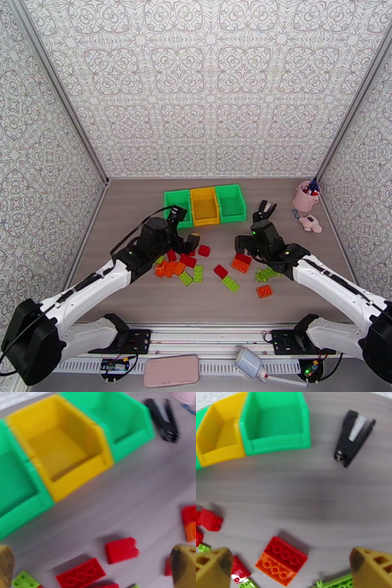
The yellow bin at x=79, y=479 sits 28 cm from the camera.
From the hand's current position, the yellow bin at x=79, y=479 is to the left.
